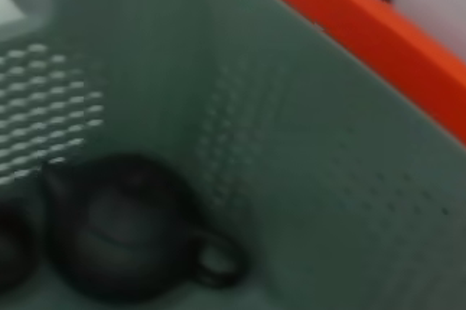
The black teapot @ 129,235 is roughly 8 cm across.
